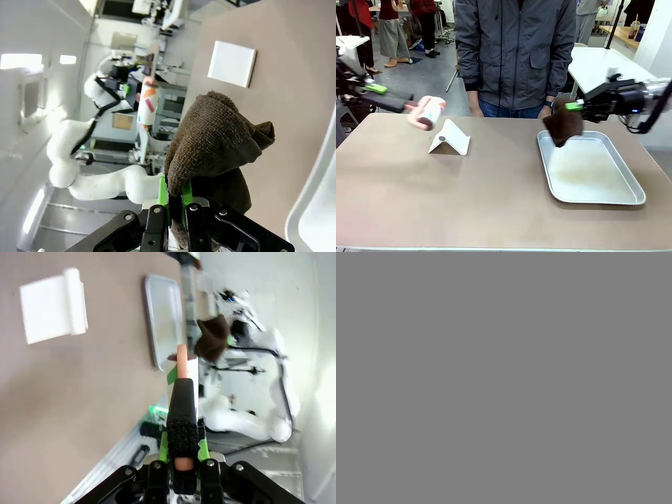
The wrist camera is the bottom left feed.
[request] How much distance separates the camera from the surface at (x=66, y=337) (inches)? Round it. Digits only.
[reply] 14
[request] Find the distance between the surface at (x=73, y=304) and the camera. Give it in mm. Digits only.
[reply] 260
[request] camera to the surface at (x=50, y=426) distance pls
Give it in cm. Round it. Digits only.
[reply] 32
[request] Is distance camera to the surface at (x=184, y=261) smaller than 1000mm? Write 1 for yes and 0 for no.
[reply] 0
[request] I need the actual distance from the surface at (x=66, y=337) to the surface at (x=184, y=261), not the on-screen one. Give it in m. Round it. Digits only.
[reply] 3.67
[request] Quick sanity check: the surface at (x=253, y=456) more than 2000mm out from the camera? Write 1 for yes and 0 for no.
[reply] 1
